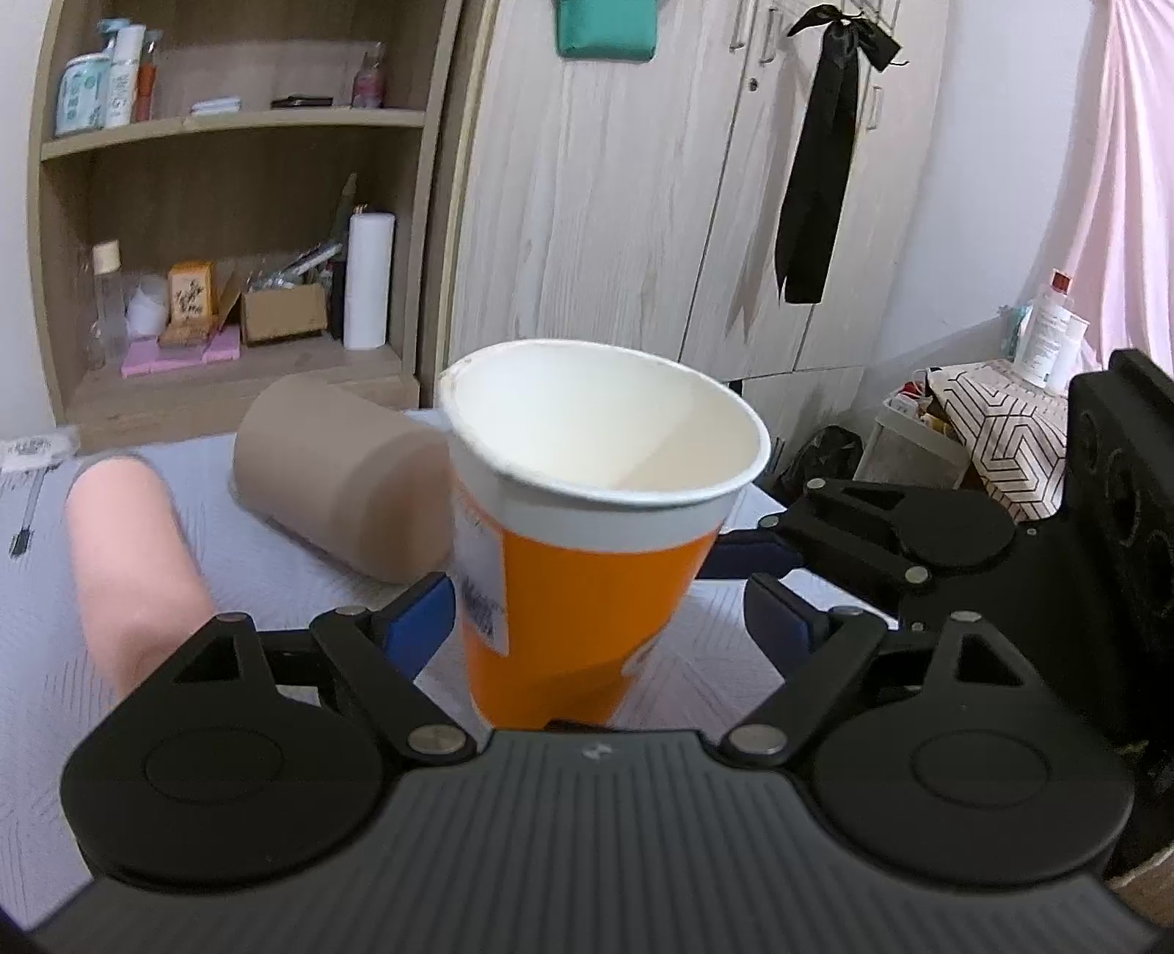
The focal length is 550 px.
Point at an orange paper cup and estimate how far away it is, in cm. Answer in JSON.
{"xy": [601, 465], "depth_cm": 17.1}
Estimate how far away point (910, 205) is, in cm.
108.6
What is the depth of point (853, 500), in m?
0.179
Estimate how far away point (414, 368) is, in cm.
67.8
